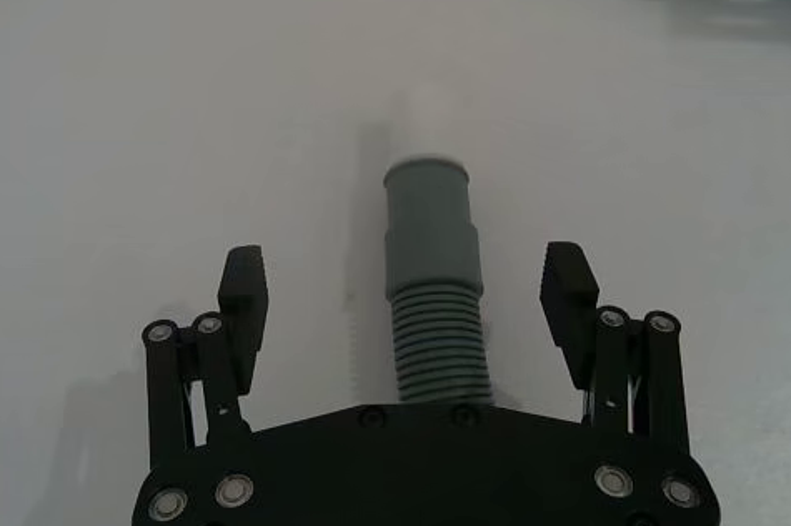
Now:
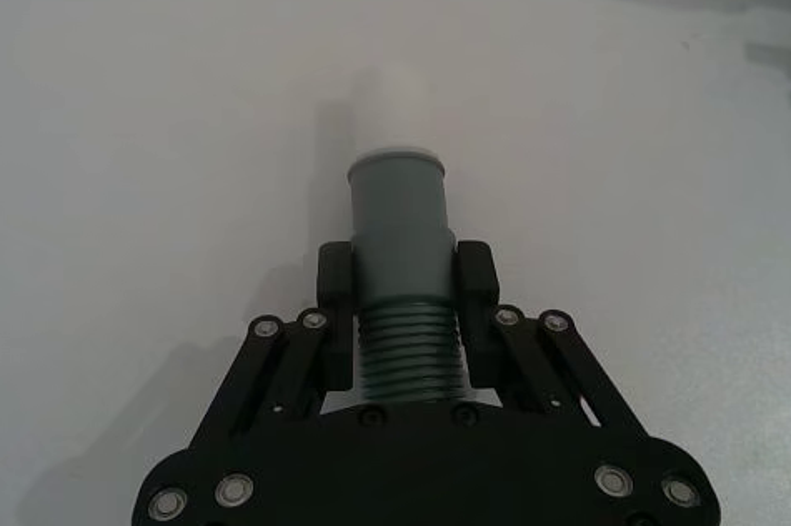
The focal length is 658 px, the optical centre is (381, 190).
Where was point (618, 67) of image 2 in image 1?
[625, 85]
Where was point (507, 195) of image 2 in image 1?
[526, 197]
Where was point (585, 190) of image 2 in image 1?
[597, 192]
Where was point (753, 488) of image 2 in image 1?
[763, 454]
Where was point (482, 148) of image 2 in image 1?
[503, 158]
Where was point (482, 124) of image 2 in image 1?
[502, 137]
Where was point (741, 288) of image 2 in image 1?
[746, 276]
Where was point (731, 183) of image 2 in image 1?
[734, 184]
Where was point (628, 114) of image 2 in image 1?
[635, 125]
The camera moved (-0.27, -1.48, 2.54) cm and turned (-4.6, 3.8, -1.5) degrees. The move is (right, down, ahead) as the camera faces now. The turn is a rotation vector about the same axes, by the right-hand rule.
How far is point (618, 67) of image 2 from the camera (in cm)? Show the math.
In image 1: (625, 85)
Lens distortion: small
With the camera's turn undone = (625, 85) rotated by (4.6, -3.8, 1.5) degrees = (583, 39)
Parallax in x = 583 − 618 = -35 px
Pixels from centre = 583 − 381 = 202 px
Depth = (focal length × move right − pixels from centre × move ahead) ÷ parallax = (658 × (-0.27) − 202 × 2.54) ÷ (-35) = (-177.66 − 513.08) ÷ (-35) = -690.74 ÷ (-35) = 19.7 cm
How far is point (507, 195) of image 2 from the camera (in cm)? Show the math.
In image 1: (526, 197)
Lens distortion: small
With the camera's turn undone = (526, 197) rotated by (4.6, -3.8, 1.5) degrees = (482, 148)
Parallax in y = 148 − 195 = -47 px
Pixels from centre = 148 − 190 = -42 px
Depth = (focal length × move down − pixels from centre × move ahead) ÷ parallax = (658 × (-1.48) − (-42) × 2.54) ÷ (-47) = (-973.84 − (-106.68)) ÷ (-47) = -867.16 ÷ (-47) = 18.5 cm
